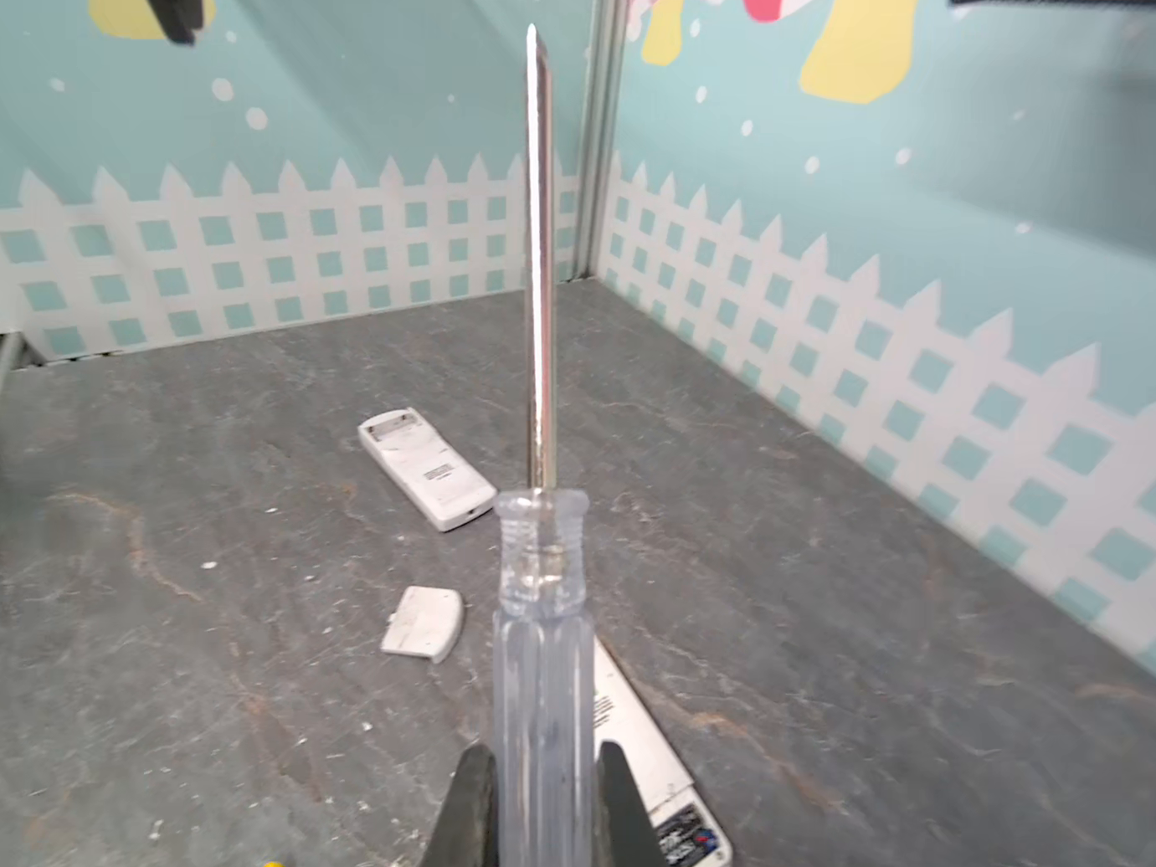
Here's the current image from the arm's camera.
The white remote control at (434, 475) measures 54 millimeters across.
When the white remote control at (434, 475) and the dark printed battery at (690, 841) are compared by camera distance, the farther is the white remote control.
